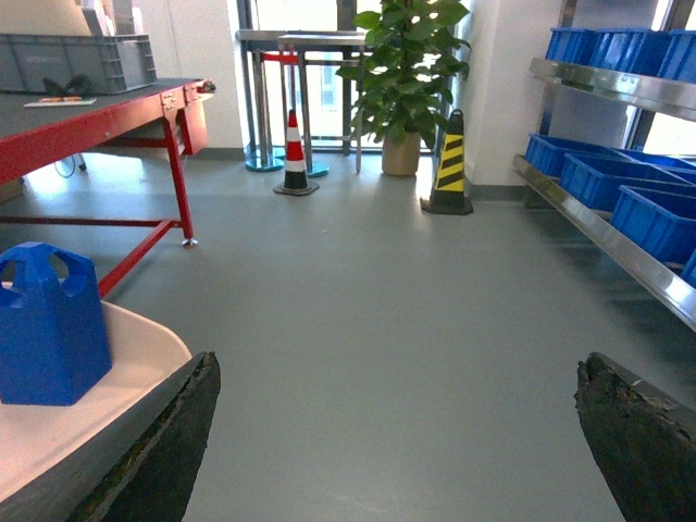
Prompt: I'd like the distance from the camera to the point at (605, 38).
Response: 78.6 in.

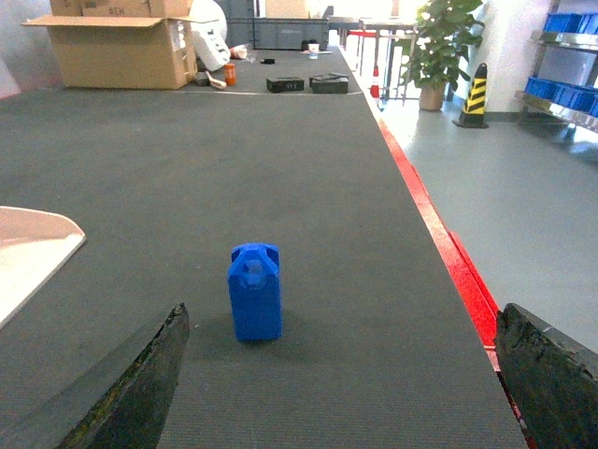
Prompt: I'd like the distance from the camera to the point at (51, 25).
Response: 51.0 in.

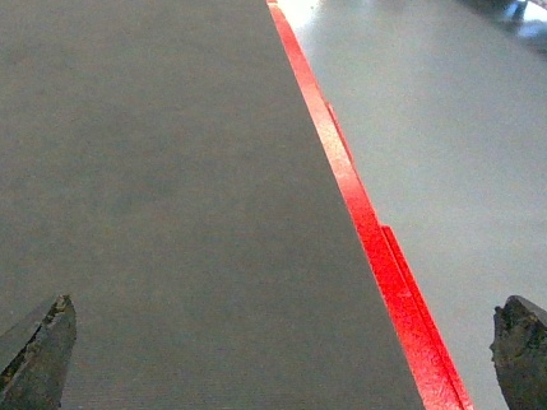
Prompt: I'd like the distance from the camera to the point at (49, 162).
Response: 22.0 in.

